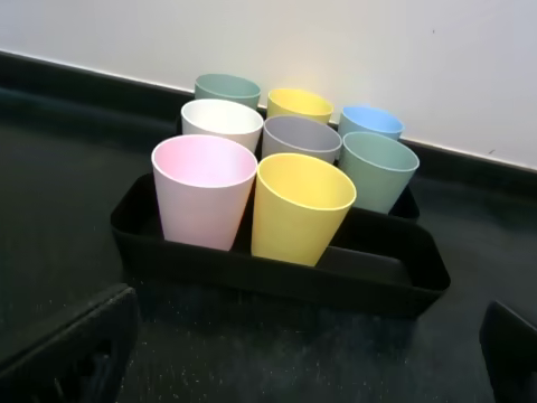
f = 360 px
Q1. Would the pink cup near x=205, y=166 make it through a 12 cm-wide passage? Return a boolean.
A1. true

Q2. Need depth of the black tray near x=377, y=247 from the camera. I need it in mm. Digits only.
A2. 363

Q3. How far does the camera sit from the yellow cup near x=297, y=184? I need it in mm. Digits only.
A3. 334

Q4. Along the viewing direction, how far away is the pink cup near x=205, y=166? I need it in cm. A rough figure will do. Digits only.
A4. 31

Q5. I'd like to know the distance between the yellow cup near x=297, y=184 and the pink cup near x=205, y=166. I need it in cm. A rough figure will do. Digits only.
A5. 8

